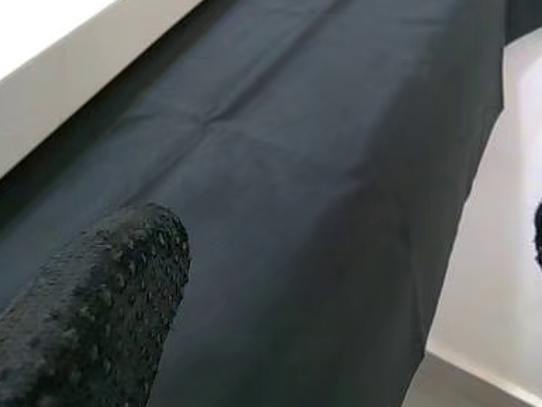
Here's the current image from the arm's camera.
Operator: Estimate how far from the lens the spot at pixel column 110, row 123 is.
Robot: About 26.9 centimeters.
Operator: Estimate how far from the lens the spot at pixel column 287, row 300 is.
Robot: About 22.3 centimeters.
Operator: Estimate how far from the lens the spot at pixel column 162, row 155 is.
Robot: About 25.9 centimeters.
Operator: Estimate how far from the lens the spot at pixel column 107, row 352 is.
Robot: About 7.2 centimeters.
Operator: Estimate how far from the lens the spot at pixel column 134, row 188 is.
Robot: About 24.4 centimeters.
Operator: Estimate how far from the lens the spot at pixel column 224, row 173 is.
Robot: About 25.6 centimeters.
